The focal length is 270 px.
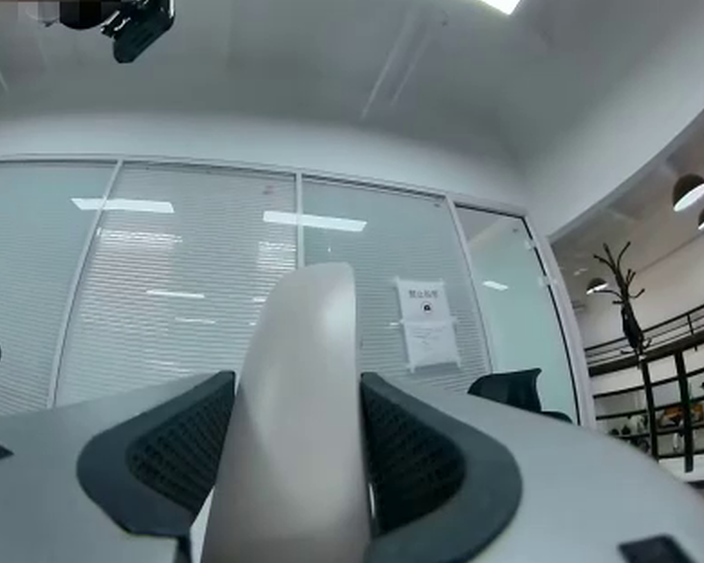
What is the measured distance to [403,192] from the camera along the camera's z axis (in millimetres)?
1746

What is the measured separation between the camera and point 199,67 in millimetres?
1554

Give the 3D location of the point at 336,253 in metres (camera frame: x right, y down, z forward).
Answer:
(-0.077, -0.143, 1.406)

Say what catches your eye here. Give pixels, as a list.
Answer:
- handset (284, 513)

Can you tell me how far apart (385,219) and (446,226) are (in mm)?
456

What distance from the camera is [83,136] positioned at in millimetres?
1057

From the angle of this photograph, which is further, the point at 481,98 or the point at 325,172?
the point at 481,98

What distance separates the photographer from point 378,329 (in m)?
1.34

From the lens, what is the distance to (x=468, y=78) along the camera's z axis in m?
2.01

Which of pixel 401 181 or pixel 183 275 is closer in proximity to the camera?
pixel 183 275

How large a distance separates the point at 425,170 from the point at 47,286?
7.845 ft

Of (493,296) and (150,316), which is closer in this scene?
(150,316)

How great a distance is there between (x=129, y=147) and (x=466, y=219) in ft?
7.50

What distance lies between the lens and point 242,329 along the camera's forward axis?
3.646 feet

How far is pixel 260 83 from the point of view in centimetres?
169.1

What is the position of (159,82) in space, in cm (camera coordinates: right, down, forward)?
(-138.2, -147.6, 138.4)

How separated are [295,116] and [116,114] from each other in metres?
1.27

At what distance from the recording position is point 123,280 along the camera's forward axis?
968 millimetres
